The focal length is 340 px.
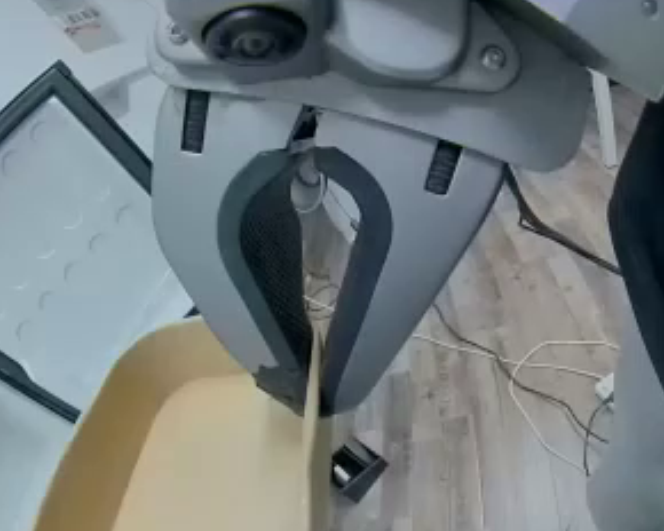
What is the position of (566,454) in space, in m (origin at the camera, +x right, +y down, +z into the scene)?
(0.670, 0.477, 0.767)

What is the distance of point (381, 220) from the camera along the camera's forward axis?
0.113 m

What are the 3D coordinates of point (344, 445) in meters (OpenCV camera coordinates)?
(0.048, 0.569, 1.001)

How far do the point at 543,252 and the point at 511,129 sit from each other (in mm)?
1508

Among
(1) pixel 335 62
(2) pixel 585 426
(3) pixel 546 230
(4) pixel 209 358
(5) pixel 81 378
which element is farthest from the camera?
(3) pixel 546 230

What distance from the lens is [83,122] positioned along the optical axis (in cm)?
44.4

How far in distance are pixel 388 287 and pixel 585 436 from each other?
106.3 cm

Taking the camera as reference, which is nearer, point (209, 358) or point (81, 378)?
point (209, 358)

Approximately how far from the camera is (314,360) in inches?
5.05

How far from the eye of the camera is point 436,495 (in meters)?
0.829

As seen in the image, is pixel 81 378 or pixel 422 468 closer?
pixel 81 378

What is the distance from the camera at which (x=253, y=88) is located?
9.9cm

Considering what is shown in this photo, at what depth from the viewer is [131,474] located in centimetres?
14.5

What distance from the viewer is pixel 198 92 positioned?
10.5 centimetres

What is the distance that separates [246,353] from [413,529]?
3.265ft

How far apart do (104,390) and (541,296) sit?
139.0 centimetres

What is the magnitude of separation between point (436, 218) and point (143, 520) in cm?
18.7

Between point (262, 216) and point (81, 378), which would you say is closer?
point (262, 216)

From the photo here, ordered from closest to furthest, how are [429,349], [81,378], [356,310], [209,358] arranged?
1. [356,310]
2. [209,358]
3. [81,378]
4. [429,349]

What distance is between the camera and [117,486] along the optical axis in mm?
135

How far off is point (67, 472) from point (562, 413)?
3.774 feet

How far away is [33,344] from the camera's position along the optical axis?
0.427m

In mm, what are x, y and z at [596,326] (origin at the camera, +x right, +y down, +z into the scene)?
(900, 153, 1028)
